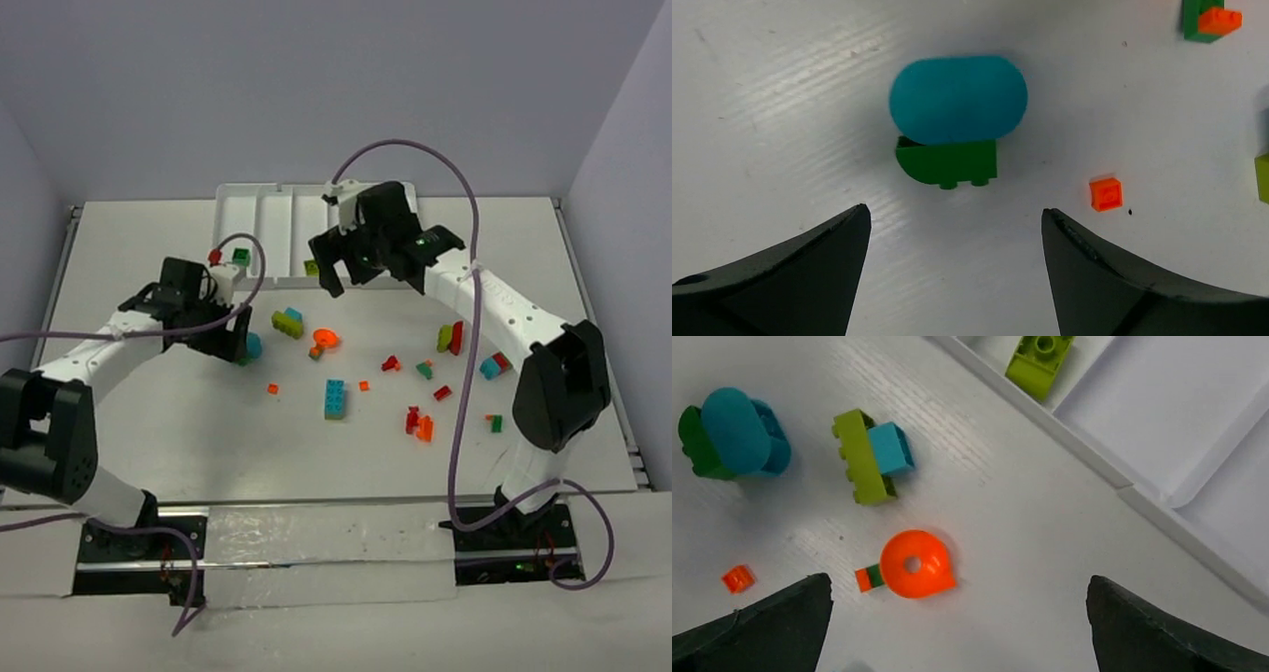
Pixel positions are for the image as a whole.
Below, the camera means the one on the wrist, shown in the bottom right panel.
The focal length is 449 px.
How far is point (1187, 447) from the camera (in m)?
0.312
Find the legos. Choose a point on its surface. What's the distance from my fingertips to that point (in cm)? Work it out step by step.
Where the fingertips would meet: at (957, 585), depth ≈ 14.9 cm
Legos: at (917, 564), depth ≈ 32.0 cm
Ahead = object depth - fingertip depth = 32.0 - 14.9 = 17.1 cm
Right of the fingertips ≈ -3.5 cm
Down from the fingertips ≈ 0.6 cm
Straight-line distance = sqrt(ahead^2 + right^2 + down^2) = sqrt(17.1^2 + (-3.5)^2 + 0.6^2) = 17.5 cm
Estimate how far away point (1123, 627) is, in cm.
11.3
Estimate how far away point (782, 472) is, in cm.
33.7
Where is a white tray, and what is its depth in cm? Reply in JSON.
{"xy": [1237, 430], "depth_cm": 30.5}
